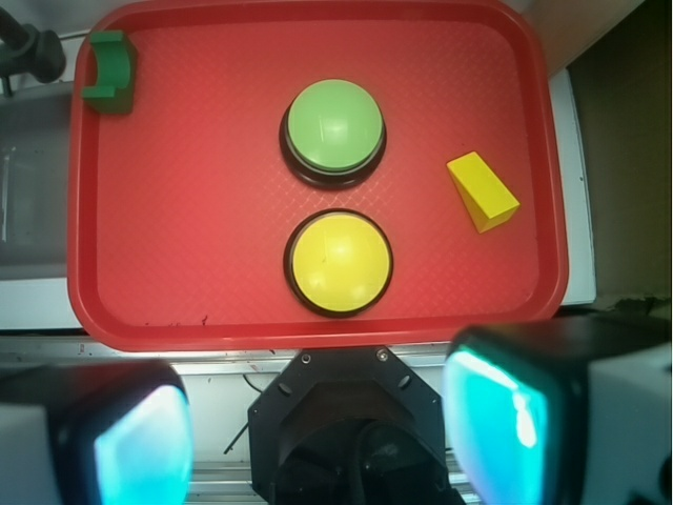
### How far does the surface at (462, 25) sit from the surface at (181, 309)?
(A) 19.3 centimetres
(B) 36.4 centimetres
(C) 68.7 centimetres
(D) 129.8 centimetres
B

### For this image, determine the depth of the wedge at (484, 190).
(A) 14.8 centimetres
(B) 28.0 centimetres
B

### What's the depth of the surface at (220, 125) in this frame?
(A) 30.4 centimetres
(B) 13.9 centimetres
A

